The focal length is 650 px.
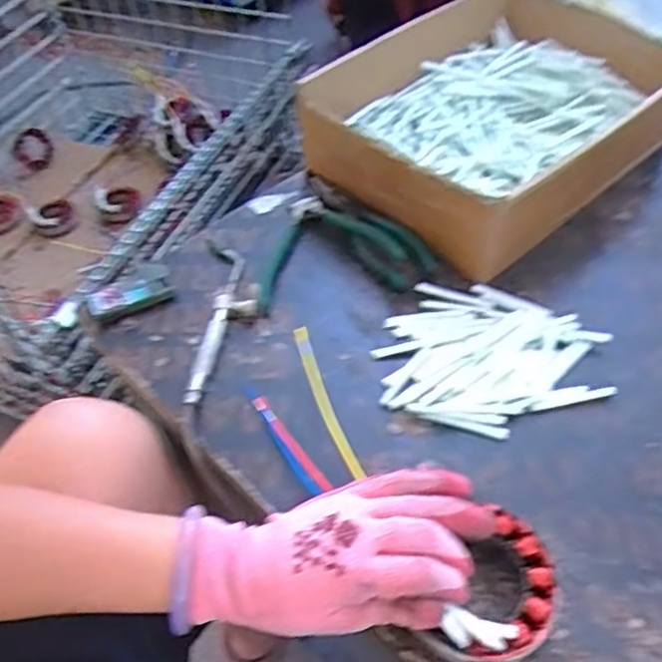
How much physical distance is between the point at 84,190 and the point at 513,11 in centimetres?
97.9

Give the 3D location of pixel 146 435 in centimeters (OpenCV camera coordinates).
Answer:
(-13.5, 7.6, 47.4)

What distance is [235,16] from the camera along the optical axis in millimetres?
1255

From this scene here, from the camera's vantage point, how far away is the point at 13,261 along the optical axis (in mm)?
1289

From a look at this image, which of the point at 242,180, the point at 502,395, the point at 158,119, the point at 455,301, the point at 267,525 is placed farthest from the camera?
the point at 158,119

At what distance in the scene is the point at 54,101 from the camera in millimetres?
1648

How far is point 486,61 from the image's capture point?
2.305 feet

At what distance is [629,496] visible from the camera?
0.425 metres

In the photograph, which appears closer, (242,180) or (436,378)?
(436,378)

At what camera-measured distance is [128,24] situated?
1605 mm

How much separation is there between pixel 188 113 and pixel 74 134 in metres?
0.447

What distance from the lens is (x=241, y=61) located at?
56.09 inches

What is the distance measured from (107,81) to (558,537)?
1911mm

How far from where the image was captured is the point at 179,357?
510 mm

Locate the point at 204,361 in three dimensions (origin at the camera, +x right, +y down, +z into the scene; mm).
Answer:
(-97, 23, 500)

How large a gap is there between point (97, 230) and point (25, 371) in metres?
0.458

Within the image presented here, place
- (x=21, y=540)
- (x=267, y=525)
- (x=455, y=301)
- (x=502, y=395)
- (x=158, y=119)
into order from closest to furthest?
(x=21, y=540)
(x=267, y=525)
(x=502, y=395)
(x=455, y=301)
(x=158, y=119)

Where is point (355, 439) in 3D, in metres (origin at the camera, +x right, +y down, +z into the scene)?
(0.017, 0.077, 0.464)

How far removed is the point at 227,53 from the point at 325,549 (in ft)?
4.216

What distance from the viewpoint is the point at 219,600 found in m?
0.357

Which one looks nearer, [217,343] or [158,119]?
[217,343]

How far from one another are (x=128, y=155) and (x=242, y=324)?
1.087m
